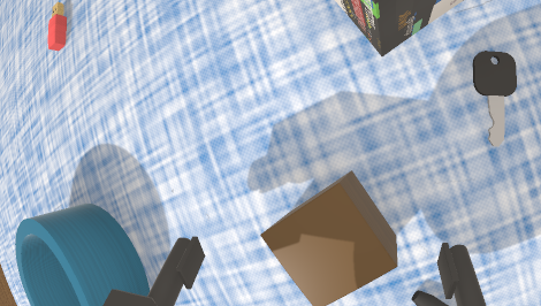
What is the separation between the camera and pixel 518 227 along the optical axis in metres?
0.104

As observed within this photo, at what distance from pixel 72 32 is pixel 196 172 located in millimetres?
153

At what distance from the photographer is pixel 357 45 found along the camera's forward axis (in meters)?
0.126

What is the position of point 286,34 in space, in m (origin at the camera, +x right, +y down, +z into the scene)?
(0.005, -0.053, 0.138)

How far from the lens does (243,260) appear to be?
0.153 meters

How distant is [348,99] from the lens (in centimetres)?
12.9

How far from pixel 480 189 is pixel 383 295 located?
0.212 ft

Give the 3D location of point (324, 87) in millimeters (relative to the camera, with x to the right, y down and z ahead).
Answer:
(22, -28, 133)

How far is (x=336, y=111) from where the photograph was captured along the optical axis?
131 mm

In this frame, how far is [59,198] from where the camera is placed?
0.211 metres

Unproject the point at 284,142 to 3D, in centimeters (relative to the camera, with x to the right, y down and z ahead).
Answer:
(0.6, -0.5, 14.1)

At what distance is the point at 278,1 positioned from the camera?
139mm

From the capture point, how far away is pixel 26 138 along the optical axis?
229mm

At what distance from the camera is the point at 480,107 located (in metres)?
0.109
